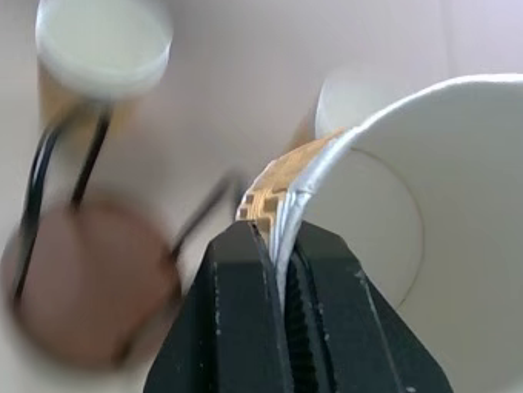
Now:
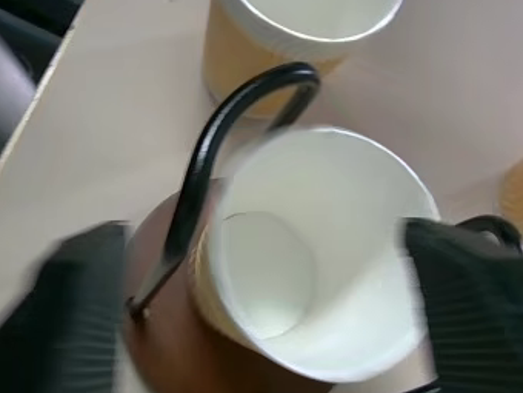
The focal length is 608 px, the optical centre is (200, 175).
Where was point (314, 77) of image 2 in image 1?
[107, 112]
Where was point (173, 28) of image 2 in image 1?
[15, 87]
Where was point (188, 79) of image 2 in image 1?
[33, 124]
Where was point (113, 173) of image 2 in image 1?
out of view
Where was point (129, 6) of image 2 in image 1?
out of view
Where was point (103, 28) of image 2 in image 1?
out of view
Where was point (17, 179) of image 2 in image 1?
out of view
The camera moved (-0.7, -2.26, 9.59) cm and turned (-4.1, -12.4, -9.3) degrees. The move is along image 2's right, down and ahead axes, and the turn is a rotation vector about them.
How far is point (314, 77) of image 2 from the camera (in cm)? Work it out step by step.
In image 1: (107, 112)
Lens distortion: small
Without the rotation = (107, 112) rotated by (4.1, 12.4, 9.3) degrees = (254, 65)
Disparity in x = 254 - 314 = -60 px
Pixels from centre = 254 - 200 = 54 px
Depth = (focal length · move right - pixels from centre · move ahead) / disparity = (608 · (-0.7) - 54 · 9.59) / (-60) = (-425.6 - 517.86) / (-60) = -943.46 / (-60) = 15.7 cm
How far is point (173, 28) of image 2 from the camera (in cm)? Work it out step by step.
In image 1: (15, 87)
Lens distortion: small
Without the rotation = (15, 87) rotated by (4.1, 12.4, 9.3) degrees = (169, 29)
Disparity in x = 169 - 173 = -4 px, too small to triangulate
Depth by eye ≈ 30.7 cm
